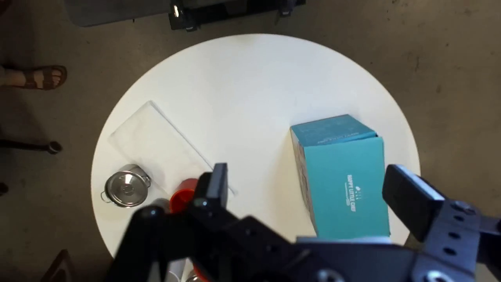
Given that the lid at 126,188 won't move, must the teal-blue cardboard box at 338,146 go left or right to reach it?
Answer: left
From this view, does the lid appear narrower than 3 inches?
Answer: no
